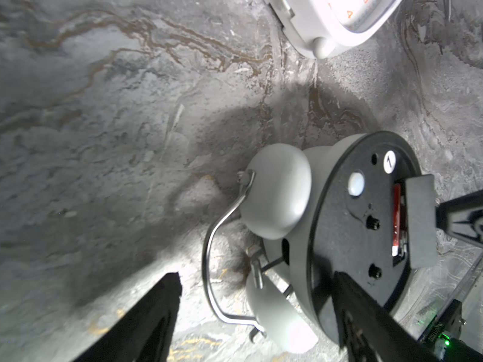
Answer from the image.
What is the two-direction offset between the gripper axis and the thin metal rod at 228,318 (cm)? Shift 1.7 centimetres left and 3.8 centimetres down.
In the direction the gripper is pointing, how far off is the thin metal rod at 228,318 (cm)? Approx. 0.7 centimetres.
